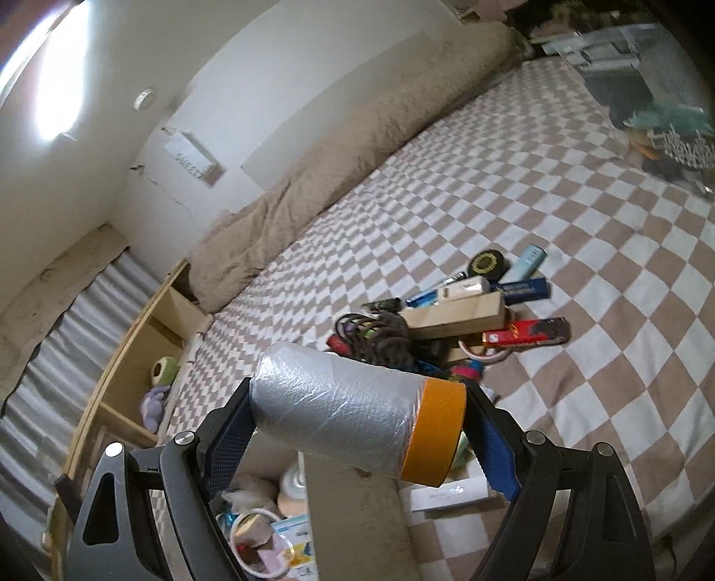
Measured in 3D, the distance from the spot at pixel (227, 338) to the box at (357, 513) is 853 mm.
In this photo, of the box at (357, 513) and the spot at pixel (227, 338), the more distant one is the spot at pixel (227, 338).
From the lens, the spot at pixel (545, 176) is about 311 mm away.
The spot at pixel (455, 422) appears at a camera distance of 81 mm.
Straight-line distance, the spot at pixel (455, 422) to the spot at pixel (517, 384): 157 mm.
